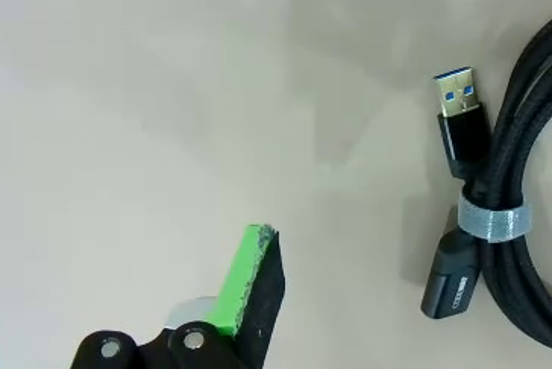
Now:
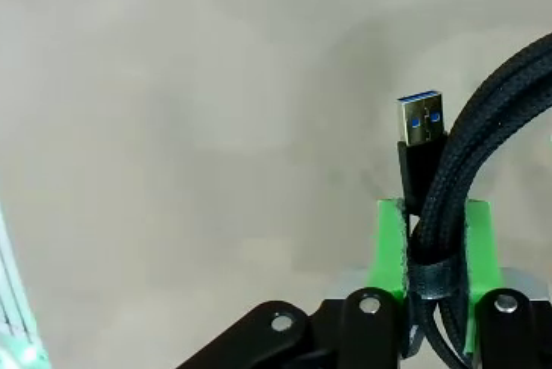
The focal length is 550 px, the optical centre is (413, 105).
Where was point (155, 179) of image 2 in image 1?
out of view
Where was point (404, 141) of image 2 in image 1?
moved
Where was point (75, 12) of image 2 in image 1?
out of view
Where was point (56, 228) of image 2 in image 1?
out of view
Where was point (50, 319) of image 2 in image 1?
out of view
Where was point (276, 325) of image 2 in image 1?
on the gripper
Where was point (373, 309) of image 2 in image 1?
on the gripper
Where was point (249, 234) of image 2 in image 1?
out of view
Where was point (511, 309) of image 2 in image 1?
on the gripper
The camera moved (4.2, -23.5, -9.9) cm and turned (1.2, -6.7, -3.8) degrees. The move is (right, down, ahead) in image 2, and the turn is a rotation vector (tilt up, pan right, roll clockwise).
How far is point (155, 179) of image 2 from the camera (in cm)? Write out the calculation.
In image 1: out of view, so can't triangulate
Estimated depth: about 20.9 cm
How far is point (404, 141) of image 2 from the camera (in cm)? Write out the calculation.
In image 1: it moved, so can't triangulate
Estimated depth: about 13.8 cm
